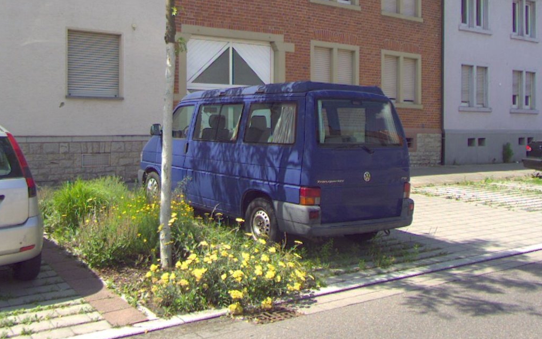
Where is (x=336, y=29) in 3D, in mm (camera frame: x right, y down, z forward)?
(1993, -4168, 16552)

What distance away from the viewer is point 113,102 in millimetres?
11862

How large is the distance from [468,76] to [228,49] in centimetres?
1116

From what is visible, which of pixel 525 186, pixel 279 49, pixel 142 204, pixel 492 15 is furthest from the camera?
pixel 492 15

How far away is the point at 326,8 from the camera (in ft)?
53.1

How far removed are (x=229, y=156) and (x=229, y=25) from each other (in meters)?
8.08

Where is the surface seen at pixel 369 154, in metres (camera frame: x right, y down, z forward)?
(1.10, -0.17, 6.32)

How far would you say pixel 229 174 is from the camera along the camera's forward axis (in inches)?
261

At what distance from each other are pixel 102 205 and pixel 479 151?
18.3 meters

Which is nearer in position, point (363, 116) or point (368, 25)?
point (363, 116)

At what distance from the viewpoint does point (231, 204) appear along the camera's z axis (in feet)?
22.3

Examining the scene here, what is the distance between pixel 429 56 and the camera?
64.4 feet

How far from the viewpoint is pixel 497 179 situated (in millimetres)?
15004

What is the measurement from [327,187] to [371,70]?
12.4 meters

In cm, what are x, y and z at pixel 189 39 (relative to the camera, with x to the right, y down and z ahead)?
(-211, -324, 1337)

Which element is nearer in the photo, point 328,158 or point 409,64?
point 328,158

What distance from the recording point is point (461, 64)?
2119 centimetres

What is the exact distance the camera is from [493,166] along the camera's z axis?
18465 mm

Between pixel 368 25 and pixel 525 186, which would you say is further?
pixel 368 25

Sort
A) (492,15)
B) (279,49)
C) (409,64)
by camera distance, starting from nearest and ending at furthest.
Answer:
(279,49), (409,64), (492,15)

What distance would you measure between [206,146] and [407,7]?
14.1 meters

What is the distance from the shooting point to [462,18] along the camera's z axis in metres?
21.3

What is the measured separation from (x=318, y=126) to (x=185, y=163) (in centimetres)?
249
